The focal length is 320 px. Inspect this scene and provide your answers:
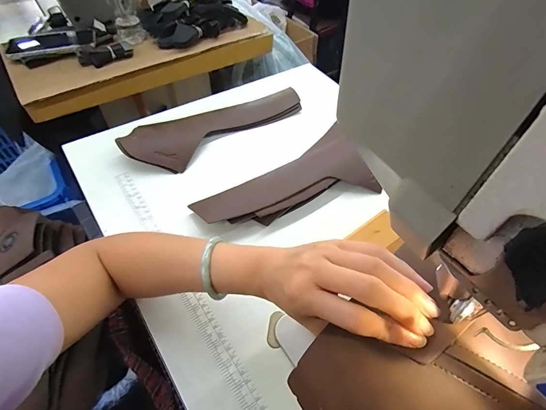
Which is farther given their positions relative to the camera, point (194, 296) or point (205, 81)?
point (205, 81)

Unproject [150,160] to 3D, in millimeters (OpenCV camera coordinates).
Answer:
(-189, -69, 505)

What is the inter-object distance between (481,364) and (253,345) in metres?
0.243

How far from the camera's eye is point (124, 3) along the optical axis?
736mm

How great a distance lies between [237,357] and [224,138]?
1.152 ft

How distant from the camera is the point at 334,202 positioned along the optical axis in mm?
497

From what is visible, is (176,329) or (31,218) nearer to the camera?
(176,329)

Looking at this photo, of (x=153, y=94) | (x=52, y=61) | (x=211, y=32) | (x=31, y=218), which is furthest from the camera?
(x=153, y=94)

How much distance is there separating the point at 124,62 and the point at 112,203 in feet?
1.078

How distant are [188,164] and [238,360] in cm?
30.4

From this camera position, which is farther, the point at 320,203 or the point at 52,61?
the point at 52,61

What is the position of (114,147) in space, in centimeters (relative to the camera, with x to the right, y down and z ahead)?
(-26.0, -9.5, 53.3)

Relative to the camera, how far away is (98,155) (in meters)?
0.527

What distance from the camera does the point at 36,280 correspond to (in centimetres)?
29.6

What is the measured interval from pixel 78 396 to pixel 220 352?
0.268m

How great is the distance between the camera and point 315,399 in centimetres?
19.8

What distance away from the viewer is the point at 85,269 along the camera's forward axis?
12.75 inches

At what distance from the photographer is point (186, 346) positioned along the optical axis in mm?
362

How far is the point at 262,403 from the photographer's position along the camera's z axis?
1.094 feet

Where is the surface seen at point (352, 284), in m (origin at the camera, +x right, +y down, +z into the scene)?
(0.048, 0.048, 0.193)

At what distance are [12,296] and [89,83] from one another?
1.584ft

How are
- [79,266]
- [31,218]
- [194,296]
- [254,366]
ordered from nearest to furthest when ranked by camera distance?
[79,266], [254,366], [194,296], [31,218]

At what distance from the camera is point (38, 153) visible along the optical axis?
2.490 feet
